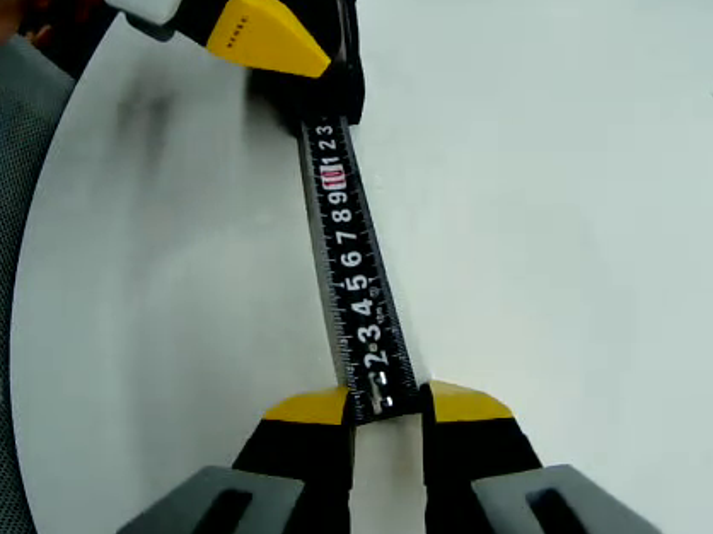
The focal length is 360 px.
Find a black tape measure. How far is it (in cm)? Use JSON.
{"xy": [364, 325], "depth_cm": 12.4}
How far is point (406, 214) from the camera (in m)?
0.161
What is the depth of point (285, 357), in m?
0.131
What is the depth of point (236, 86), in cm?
20.7
